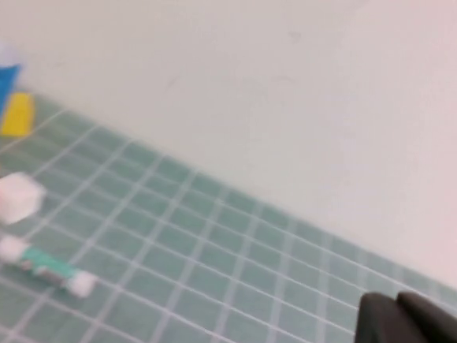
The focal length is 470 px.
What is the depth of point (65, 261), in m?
0.394
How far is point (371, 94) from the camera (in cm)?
51.6
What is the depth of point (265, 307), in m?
0.434
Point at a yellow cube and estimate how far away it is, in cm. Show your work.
Pixel: (18, 117)
Edge pixels: (13, 135), (23, 92)
Size in the image = √((23 - 13)² + (135 - 92)²) = 44 px
Real size ≈ 4.7 cm
Distance = focal length · real size / size in the image = 470 · 4.7 / 44 = 50.2 cm
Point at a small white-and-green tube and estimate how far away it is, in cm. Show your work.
Pixel: (11, 250)
Edge pixels: (39, 276), (48, 256)
Size in the image = √((48 - 39)² + (276 - 256)²) = 22 px
Real size ≈ 1.7 cm
Distance = focal length · real size / size in the image = 470 · 1.7 / 22 = 36.3 cm
